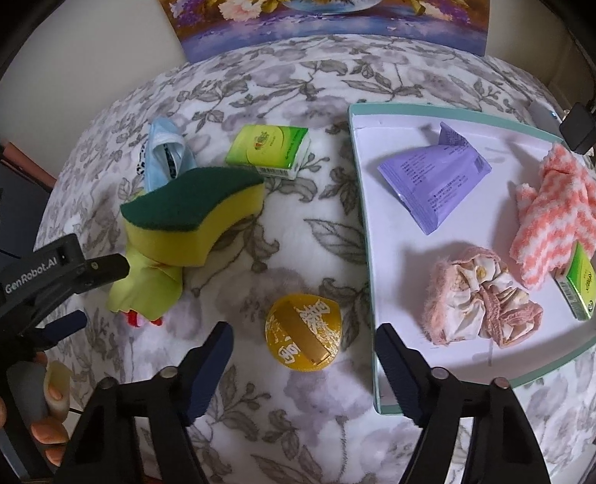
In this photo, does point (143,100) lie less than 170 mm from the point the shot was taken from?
No
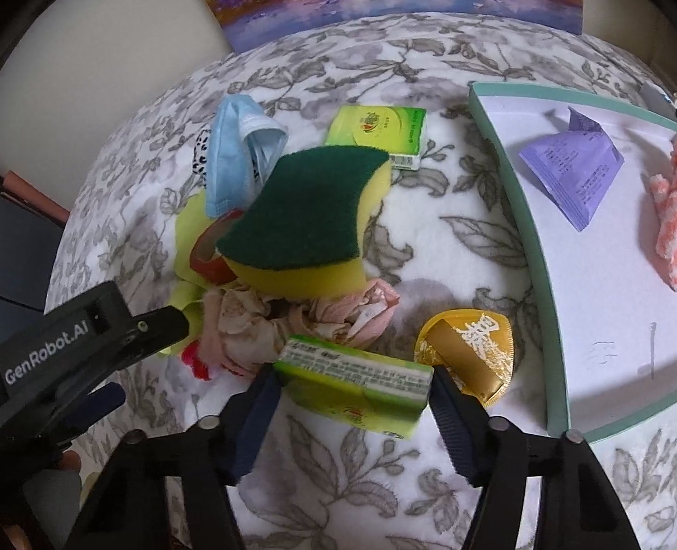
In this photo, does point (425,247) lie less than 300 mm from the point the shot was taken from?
Yes
